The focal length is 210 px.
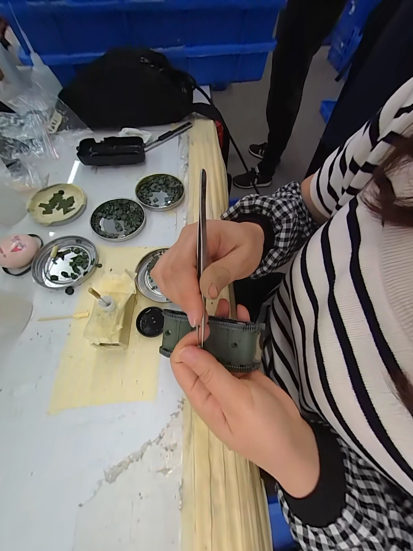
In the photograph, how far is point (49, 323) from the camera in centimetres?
25.1

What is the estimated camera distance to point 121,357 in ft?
0.784

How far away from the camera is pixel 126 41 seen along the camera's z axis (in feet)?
1.365

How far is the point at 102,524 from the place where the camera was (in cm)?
17.9

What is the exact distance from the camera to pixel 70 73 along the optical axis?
431 millimetres

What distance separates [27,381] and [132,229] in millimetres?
217

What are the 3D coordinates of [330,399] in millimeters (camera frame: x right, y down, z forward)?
(98, 98, 167)

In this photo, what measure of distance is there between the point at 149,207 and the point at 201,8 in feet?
1.417

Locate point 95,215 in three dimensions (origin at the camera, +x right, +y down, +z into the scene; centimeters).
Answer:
(-16.9, -9.2, 32.2)

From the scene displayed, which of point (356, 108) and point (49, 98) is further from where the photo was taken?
point (356, 108)

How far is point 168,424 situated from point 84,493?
86 mm

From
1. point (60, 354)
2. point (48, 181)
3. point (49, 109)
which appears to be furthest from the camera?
point (49, 109)

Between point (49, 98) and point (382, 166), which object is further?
point (49, 98)

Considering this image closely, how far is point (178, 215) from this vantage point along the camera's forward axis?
0.337m

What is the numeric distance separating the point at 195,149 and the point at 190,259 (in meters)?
0.344

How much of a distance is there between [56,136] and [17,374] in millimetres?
421

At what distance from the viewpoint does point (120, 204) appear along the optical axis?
329 mm

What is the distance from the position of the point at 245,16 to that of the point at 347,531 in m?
0.798

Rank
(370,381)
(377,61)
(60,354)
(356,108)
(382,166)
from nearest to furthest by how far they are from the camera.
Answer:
(370,381)
(382,166)
(60,354)
(377,61)
(356,108)

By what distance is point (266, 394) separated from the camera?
16.3 centimetres

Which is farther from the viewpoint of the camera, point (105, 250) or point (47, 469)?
point (105, 250)

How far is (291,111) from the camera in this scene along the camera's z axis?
1.194 m

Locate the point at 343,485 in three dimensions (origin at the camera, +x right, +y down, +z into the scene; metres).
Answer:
(0.106, 0.163, 0.164)
